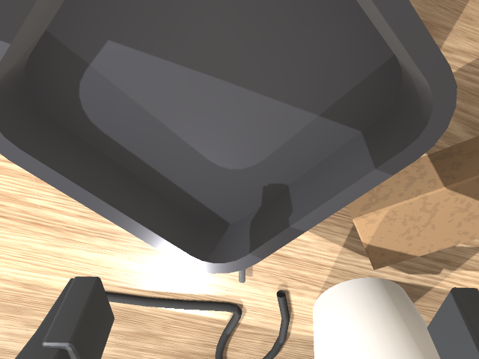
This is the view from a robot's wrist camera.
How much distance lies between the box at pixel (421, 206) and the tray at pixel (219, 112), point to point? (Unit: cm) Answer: approximately 9.4 cm
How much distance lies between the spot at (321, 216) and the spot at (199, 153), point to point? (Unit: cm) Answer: approximately 6.0 cm
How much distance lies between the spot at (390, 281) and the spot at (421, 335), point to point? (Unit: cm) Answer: approximately 3.8 cm
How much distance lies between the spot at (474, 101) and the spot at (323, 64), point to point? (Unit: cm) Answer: approximately 6.8 cm
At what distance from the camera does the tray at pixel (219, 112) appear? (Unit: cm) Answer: approximately 14.2 cm
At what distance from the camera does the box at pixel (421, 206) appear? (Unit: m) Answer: approximately 0.146 m
